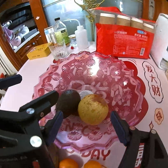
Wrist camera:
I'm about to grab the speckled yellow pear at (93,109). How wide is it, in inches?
2.5 in

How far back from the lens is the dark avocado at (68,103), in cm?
17.7 cm

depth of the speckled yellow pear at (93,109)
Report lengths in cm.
14.8 cm

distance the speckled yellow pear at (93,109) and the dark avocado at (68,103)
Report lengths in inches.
2.4 in

